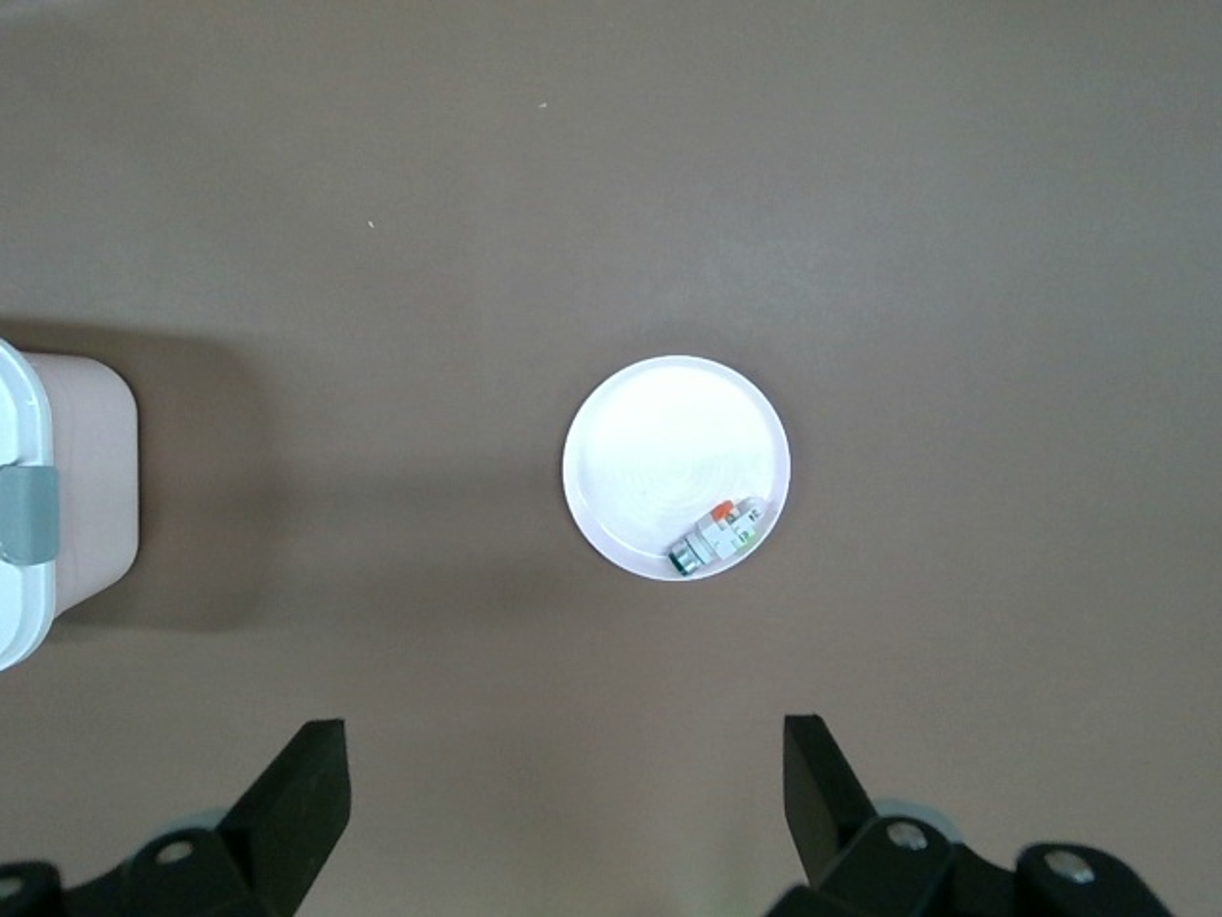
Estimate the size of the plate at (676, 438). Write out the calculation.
True span ≈ 18.5 cm
Edges: (562, 468), (789, 468)
Span in pixels = 789 − 562 = 227 px
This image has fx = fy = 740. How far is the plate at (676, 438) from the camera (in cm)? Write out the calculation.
Distance = focal length × true span ÷ span in pixels = 740 × 18.5 ÷ 227 = 60.3 cm
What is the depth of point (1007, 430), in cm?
60.6
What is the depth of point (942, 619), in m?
0.627
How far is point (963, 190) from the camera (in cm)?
58.2
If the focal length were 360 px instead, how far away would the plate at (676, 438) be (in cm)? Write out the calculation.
Distance = focal length × true span ÷ span in pixels = 360 × 18.5 ÷ 227 = 29.3 cm
